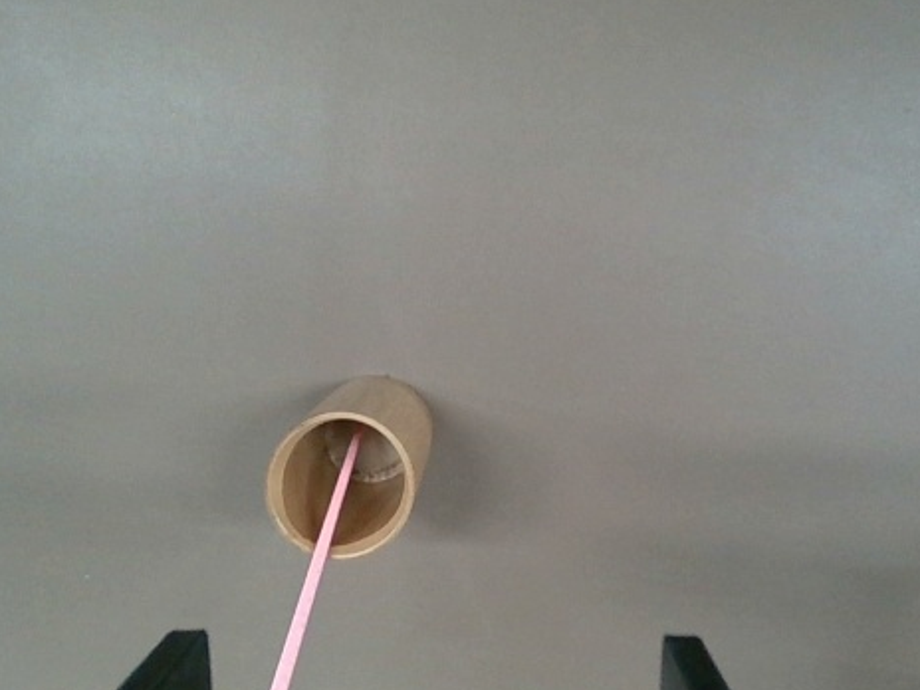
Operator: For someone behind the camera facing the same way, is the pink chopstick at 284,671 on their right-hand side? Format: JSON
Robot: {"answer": "no"}
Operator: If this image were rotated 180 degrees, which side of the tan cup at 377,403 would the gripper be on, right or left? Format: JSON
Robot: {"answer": "left"}
